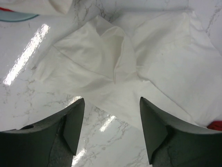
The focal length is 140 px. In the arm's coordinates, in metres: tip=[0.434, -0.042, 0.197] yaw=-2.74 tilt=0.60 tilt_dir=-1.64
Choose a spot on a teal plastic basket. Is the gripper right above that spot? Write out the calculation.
Teal plastic basket: pixel (17, 16)
Where the gripper would land: (89, 66)
Gap right in the picture ≈ -0.102 m
Gap up in the picture ≈ 0.093 m
Picture right, in the arm's axes = (cos(yaw), sin(yaw)) = (cos(-2.74), sin(-2.74)) = (-0.920, -0.391)
Picture up, in the arm's axes = (-sin(yaw), cos(yaw)) = (0.391, -0.920)
Move = gap right * picture right + gap up * picture up = -0.102 * (-0.920, -0.391) + 0.093 * (0.391, -0.920) = (0.130, -0.046) m
Goal = tip + move = (0.434, -0.042) + (0.130, -0.046) = (0.564, -0.088) m
Distance to move = sqrt(0.130^2 + (-0.046)^2) = 0.138 m
Lined up (within 0.02 m)? 0.138 >= 0.02, so no
